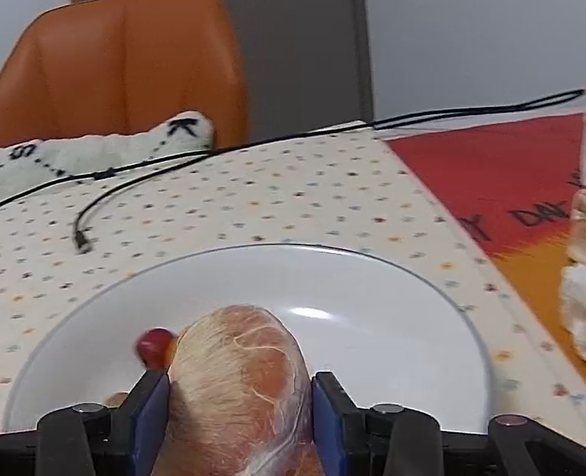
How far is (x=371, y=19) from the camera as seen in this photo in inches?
66.42

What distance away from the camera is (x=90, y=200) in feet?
1.64

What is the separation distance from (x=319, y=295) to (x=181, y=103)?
644mm

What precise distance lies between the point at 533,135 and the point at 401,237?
0.24m

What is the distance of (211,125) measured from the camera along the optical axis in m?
0.81

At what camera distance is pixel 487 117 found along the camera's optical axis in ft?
1.88

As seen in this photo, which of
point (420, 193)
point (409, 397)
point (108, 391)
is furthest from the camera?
point (420, 193)

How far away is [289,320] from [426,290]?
7.4cm

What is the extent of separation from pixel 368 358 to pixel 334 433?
0.17 meters

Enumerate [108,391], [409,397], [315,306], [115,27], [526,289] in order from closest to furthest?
[409,397] → [108,391] → [315,306] → [526,289] → [115,27]

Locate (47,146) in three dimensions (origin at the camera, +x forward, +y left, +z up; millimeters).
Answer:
(837, 386, 147)

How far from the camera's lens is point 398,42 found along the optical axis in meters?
1.54

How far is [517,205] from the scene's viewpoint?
1.363ft

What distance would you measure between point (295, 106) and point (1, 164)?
3.729 feet

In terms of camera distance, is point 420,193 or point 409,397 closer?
point 409,397

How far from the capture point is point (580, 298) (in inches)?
10.28

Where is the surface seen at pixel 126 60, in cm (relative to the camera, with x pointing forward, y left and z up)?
(89.7, 27.5, 29.8)

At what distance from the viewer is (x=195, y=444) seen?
11.0 centimetres

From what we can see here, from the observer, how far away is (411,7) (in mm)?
1408

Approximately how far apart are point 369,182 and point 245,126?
381mm

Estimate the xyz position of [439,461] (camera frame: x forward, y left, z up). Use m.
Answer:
(0.079, -0.022, -0.033)

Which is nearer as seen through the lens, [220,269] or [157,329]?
[157,329]

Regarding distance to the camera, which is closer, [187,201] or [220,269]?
[220,269]
